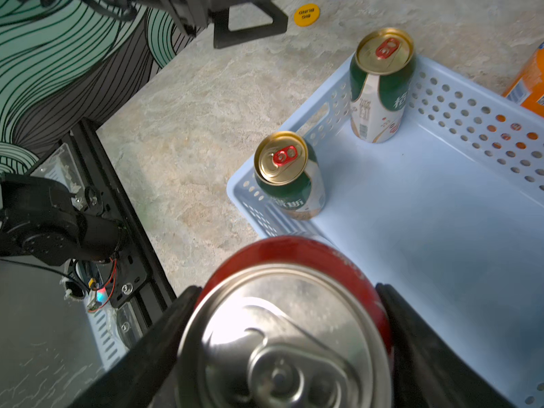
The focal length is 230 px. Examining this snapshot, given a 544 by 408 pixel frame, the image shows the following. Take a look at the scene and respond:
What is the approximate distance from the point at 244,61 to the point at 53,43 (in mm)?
350

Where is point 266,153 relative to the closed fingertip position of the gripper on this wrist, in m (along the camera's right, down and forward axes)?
(-0.011, -0.097, 0.136)

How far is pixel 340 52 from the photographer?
0.400 meters

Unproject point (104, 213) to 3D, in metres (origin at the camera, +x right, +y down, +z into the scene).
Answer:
(-0.301, 0.016, 0.431)

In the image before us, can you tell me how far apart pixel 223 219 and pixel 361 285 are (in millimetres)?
308

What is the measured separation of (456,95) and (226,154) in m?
0.321

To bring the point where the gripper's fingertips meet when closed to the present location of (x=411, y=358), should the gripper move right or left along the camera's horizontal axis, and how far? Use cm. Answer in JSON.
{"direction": "right", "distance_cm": 3.2}

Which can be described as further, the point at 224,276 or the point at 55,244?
the point at 55,244

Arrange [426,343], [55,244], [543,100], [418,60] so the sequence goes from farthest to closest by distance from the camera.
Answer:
1. [55,244]
2. [418,60]
3. [543,100]
4. [426,343]

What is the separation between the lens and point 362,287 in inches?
2.66

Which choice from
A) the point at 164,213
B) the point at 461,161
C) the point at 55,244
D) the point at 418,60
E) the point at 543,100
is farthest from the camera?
the point at 164,213

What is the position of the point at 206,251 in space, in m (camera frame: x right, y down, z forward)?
(-0.097, 0.066, 0.350)

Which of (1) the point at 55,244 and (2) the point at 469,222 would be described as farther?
(1) the point at 55,244

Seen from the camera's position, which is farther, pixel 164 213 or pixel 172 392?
pixel 164 213

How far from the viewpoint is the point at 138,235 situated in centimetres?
39.9

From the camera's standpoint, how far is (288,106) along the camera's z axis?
0.392 metres

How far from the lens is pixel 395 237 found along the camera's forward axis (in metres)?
0.270

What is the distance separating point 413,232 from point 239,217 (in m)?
0.234

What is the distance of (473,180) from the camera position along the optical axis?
25.9 centimetres

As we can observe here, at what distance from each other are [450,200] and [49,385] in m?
0.594

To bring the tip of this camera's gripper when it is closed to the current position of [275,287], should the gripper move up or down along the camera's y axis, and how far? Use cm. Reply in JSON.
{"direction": "up", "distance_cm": 2.7}

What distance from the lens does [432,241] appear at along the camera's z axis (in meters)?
0.256

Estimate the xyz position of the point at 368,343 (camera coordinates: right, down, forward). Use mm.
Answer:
(25, 34, 60)

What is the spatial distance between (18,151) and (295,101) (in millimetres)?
601

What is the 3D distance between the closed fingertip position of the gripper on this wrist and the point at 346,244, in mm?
210

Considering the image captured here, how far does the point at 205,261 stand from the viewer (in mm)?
344

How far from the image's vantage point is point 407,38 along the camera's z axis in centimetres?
21.6
